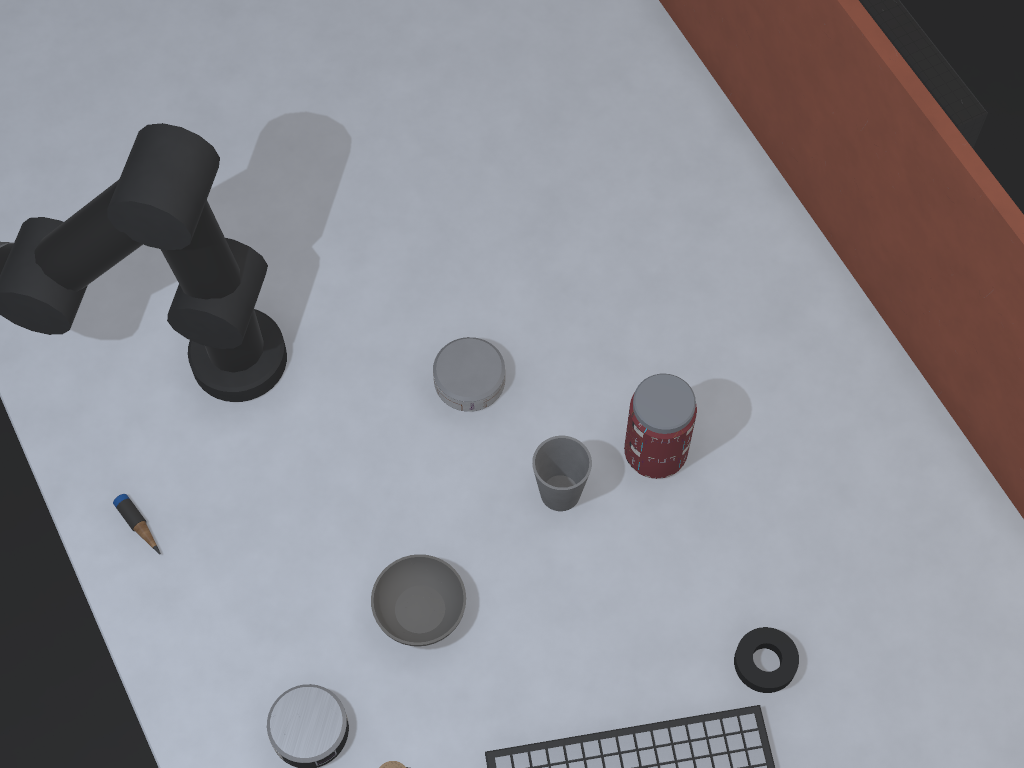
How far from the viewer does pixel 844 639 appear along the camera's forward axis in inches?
73.70

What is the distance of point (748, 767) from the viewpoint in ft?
5.89

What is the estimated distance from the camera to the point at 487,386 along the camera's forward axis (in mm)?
1974

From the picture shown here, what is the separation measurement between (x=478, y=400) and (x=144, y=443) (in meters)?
0.39

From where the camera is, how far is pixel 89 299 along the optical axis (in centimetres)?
206.8

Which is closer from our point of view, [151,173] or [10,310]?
[151,173]

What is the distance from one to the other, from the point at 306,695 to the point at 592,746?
31.0 cm

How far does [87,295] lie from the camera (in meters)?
2.07

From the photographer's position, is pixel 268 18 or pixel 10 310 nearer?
pixel 10 310

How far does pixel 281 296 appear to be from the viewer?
6.787ft

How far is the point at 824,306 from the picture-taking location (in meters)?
2.06

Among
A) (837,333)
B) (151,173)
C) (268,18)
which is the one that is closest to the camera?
(151,173)

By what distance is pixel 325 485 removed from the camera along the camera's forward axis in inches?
77.04

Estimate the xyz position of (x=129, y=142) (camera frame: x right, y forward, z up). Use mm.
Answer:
(-490, 2171, 309)

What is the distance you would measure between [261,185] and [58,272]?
0.43 metres

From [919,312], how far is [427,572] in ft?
2.10

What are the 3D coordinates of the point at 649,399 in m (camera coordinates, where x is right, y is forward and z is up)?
(0.150, 1.853, -0.017)
